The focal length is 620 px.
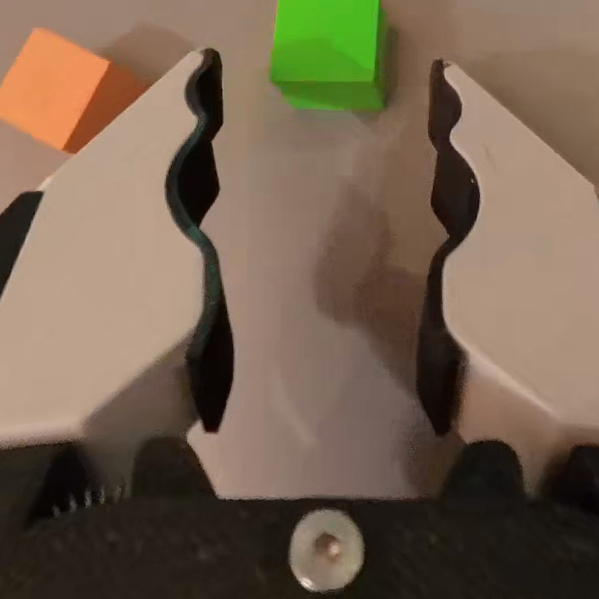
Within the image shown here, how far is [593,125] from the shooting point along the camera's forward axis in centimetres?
14.8

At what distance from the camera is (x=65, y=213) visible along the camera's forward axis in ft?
0.30

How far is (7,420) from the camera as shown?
71 millimetres

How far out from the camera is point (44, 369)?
75 mm

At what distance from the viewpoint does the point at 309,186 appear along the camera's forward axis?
165 mm

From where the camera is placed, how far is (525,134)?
0.331 feet

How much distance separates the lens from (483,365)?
73mm
